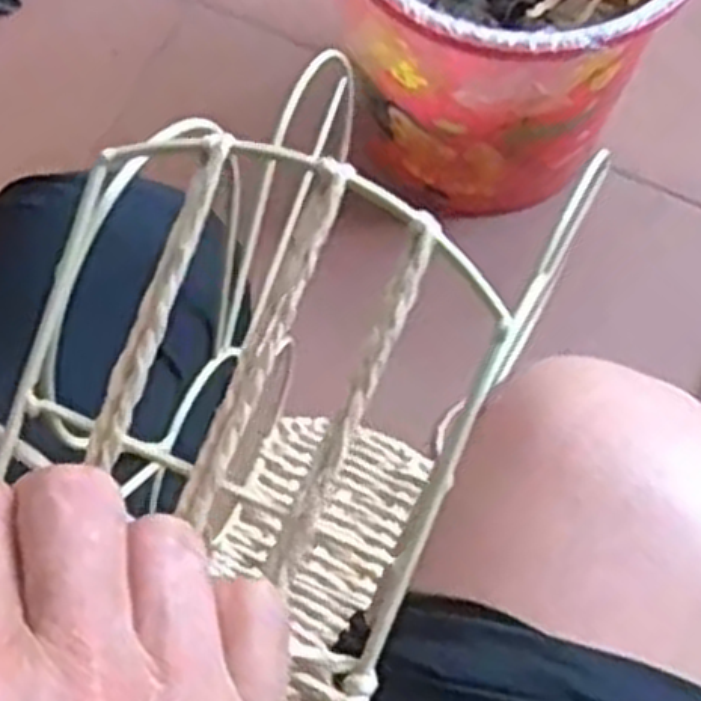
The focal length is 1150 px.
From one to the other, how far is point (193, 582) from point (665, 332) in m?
0.663

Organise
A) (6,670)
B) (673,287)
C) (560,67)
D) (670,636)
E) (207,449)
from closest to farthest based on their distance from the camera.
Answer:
(6,670) < (207,449) < (670,636) < (560,67) < (673,287)

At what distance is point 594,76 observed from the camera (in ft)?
2.419

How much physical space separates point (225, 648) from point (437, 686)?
0.346 ft

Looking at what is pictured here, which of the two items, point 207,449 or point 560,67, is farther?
point 560,67

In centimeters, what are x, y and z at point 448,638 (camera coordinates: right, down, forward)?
(3.0, 8.7, 35.7)

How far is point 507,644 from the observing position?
35.1 centimetres

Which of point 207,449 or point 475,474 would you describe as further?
point 475,474

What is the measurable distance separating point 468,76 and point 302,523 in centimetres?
51.0

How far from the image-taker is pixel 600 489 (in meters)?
0.363

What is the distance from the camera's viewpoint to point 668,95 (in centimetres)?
93.4

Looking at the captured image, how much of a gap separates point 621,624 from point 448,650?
0.052m

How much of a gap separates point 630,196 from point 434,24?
284mm

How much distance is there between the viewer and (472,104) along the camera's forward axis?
2.509ft

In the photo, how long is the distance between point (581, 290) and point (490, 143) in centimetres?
14.5

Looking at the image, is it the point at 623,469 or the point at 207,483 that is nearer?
the point at 207,483

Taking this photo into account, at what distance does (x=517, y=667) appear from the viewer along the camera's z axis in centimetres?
34.8

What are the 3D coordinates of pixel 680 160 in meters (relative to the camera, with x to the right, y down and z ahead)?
(0.261, -0.150, 0.913)

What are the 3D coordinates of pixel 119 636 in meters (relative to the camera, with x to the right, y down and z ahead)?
(-0.050, 0.062, 0.251)

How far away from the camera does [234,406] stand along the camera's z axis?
29.3 cm

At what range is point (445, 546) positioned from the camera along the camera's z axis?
37.1cm

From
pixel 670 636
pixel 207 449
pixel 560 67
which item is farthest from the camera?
pixel 560 67

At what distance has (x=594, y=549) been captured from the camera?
357 millimetres
